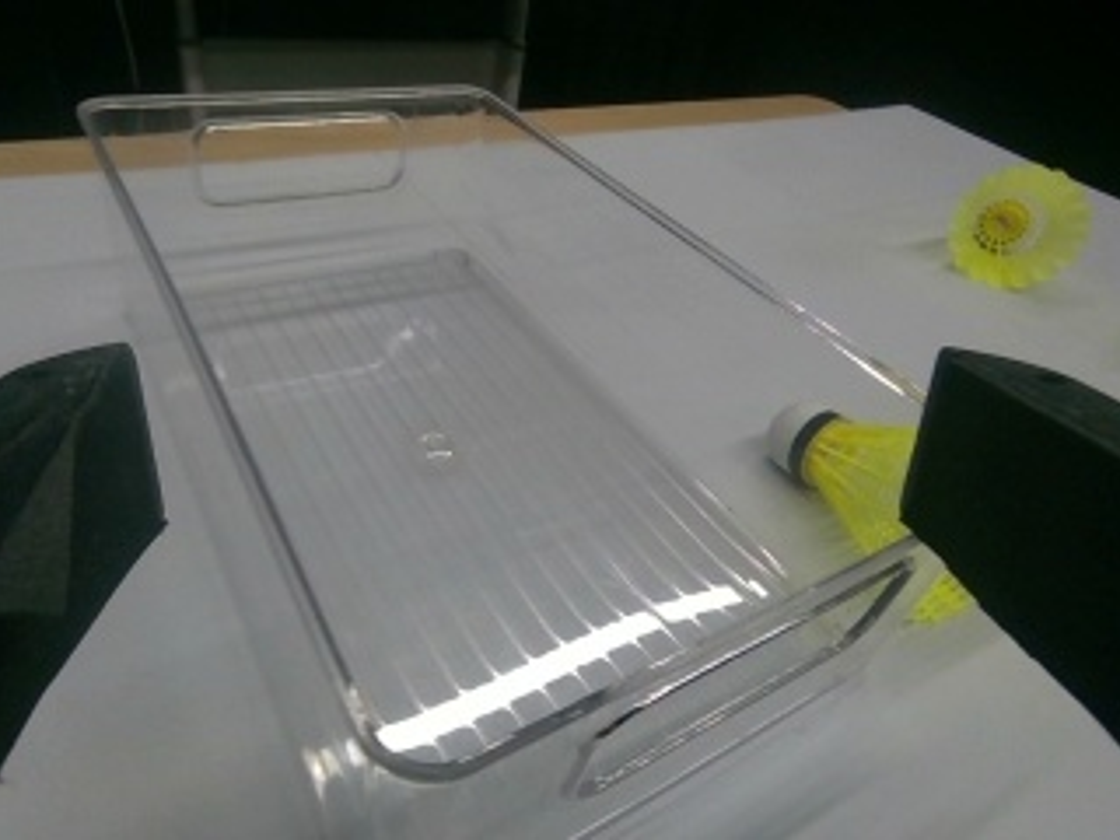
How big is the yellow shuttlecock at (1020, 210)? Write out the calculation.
True size ≈ 6.5 cm
Endpoints: (1020, 166), (1020, 288)
Size in pixels = 288 − 166 = 122 px
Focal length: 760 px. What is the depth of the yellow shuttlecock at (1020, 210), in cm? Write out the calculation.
Distance from the camera = focal length × true size / size in pixels = 760 × 6.5 / 122 = 40.5 cm
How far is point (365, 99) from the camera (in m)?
0.295
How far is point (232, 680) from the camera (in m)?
0.185
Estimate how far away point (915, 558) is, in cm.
15.4
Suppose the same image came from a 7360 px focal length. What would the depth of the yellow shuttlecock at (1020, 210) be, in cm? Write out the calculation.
Distance from the camera = focal length × true size / size in pixels = 7360 × 6.5 / 122 = 392.1 cm
